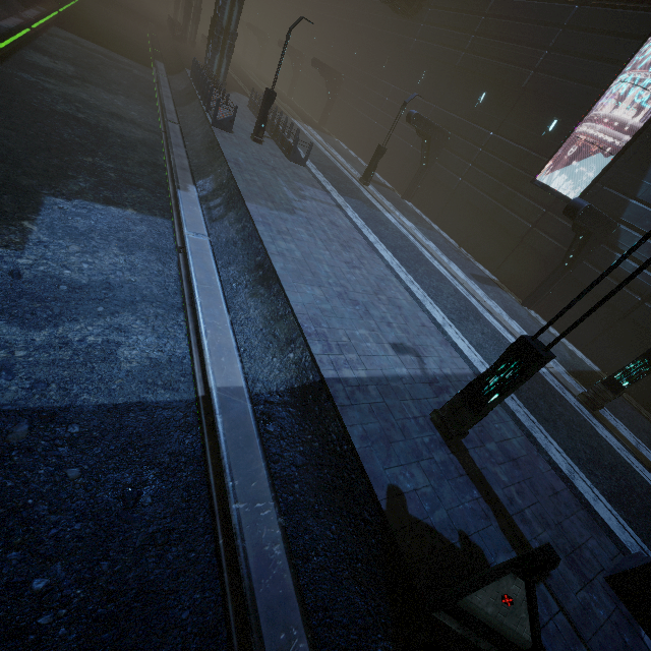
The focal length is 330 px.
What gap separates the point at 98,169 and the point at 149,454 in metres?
10.0

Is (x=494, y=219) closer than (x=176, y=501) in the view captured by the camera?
No

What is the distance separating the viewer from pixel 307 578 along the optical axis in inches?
179

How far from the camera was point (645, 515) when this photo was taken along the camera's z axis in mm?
7602

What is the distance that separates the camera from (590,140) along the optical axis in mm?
15383

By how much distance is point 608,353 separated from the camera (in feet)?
46.9

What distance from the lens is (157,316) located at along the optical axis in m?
7.04

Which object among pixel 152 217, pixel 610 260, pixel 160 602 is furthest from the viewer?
pixel 610 260

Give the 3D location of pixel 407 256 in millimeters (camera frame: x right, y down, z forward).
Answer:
(3589, -3009, 14266)

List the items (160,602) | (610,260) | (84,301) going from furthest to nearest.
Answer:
1. (610,260)
2. (84,301)
3. (160,602)

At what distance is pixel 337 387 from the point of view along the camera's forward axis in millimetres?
6258

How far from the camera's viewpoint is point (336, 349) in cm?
712

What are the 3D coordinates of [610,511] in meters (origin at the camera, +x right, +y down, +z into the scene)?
(6.26, 4.07, 7.14)

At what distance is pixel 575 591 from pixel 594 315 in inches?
532

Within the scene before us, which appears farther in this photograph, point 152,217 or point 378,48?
point 378,48

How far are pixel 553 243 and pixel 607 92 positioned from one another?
6.86 metres

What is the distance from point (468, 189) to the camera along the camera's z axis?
20.4m

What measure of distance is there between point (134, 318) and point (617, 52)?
22300 mm

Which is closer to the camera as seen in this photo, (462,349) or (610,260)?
(462,349)

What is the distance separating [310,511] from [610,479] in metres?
7.95

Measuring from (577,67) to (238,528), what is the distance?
76.6ft

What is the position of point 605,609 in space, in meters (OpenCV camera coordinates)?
(4.46, 4.52, 5.18)

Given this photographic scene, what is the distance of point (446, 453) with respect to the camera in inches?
245
